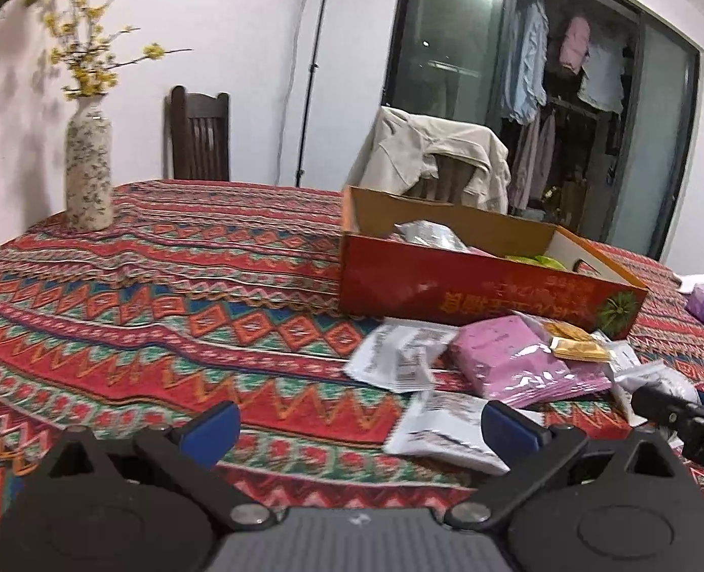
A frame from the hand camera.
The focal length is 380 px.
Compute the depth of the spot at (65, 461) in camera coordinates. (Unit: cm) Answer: 6.5 centimeters
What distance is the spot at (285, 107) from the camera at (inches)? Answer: 68.2 inches
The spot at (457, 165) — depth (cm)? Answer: 128.4 centimeters
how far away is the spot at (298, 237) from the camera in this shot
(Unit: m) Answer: 0.489 meters
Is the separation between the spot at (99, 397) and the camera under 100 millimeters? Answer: no
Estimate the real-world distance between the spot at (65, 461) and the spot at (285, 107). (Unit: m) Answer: 1.931 meters
